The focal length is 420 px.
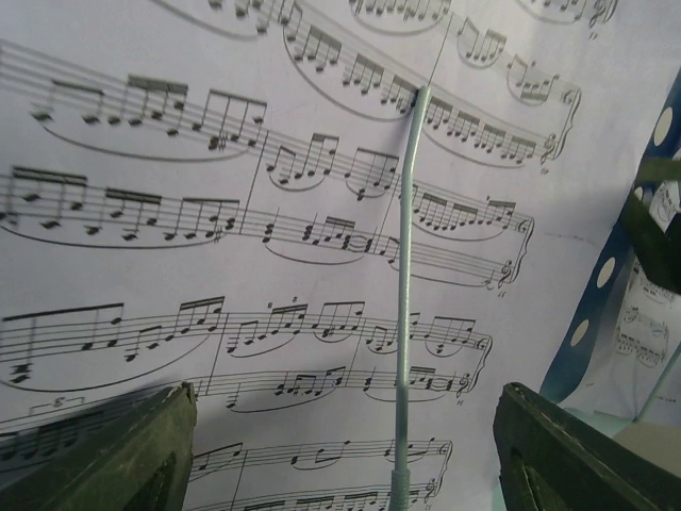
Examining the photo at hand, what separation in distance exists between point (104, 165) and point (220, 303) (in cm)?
4.2

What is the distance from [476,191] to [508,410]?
7.7 centimetres

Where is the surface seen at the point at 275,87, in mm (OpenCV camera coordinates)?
(-14, -37, 90)

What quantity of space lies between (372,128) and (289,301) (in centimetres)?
5.2

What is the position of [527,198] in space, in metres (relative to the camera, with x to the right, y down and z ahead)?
(0.067, -0.022, 0.147)

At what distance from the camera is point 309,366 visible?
0.420ft

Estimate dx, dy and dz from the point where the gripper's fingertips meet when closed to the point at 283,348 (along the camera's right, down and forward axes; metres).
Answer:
(-0.017, -0.009, 0.025)

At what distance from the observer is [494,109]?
0.134 meters

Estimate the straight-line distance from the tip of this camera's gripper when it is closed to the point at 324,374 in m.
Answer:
0.037

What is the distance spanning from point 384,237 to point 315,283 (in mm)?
26

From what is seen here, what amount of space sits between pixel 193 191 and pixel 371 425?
0.104 metres

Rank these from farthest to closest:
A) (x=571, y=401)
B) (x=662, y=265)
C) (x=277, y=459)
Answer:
(x=571, y=401) > (x=662, y=265) > (x=277, y=459)

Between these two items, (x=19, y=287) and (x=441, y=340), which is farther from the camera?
(x=441, y=340)

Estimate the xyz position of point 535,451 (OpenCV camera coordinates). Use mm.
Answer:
(35, 34, 73)

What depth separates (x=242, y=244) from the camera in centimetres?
10.0

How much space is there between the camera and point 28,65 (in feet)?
0.210

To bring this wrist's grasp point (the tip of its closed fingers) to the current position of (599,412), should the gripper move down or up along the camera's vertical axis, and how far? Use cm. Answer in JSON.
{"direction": "down", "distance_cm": 6.7}

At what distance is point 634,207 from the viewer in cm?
18.2

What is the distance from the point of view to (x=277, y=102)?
0.092 m

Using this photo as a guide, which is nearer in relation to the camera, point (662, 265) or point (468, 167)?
point (468, 167)

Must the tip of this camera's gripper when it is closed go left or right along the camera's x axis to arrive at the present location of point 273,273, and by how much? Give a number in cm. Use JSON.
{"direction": "left", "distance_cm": 1.8}

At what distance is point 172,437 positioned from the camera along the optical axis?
82 millimetres

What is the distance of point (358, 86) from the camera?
10.4 centimetres

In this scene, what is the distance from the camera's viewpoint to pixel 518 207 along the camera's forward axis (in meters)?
0.147

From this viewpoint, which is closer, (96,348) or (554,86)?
(96,348)

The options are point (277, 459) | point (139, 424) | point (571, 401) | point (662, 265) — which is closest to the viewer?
point (139, 424)
